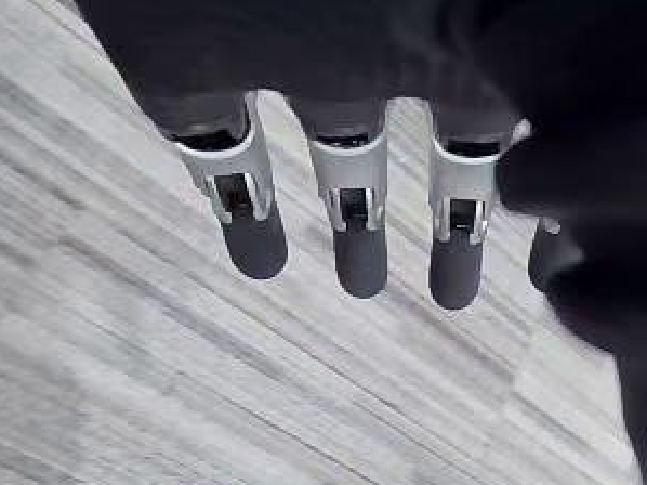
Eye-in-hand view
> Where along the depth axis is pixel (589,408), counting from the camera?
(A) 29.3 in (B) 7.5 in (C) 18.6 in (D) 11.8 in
(A)
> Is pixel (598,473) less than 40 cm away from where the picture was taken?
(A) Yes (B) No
(B)
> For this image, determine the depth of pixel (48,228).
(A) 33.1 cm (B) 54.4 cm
(B)
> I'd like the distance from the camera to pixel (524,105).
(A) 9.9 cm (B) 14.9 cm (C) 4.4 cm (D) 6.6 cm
(D)
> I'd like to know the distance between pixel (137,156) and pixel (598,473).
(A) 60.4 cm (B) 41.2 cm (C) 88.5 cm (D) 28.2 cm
(A)
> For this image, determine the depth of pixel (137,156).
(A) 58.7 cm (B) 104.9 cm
(A)
